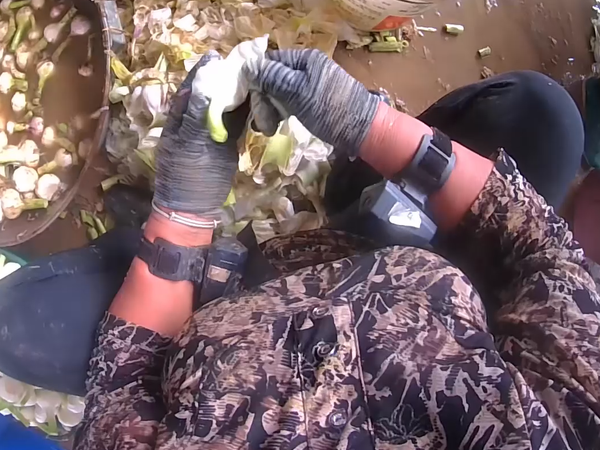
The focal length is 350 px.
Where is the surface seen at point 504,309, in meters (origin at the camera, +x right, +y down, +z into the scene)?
(0.174, 0.073, 0.252)

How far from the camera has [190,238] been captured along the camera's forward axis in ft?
1.057

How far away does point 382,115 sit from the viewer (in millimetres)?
270

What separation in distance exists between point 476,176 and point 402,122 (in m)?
0.080

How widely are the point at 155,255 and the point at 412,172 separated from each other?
23.9 centimetres

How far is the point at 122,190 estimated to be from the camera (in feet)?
2.063

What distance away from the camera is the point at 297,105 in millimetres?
261

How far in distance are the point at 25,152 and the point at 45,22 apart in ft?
0.932

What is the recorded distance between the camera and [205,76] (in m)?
0.268

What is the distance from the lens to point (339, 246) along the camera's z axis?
1.190ft

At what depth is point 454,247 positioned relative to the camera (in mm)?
299

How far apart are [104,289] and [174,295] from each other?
118 mm

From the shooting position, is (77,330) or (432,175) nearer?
(432,175)

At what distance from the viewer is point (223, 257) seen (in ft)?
1.026

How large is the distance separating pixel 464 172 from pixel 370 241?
13.4 cm

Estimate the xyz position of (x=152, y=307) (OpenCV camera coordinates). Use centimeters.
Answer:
(-13.6, 8.2, 30.9)

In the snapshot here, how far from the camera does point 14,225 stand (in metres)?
0.539

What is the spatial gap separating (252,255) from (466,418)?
10.55 inches

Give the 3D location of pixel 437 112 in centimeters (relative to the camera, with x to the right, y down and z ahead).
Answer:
(16.7, -12.4, 37.8)
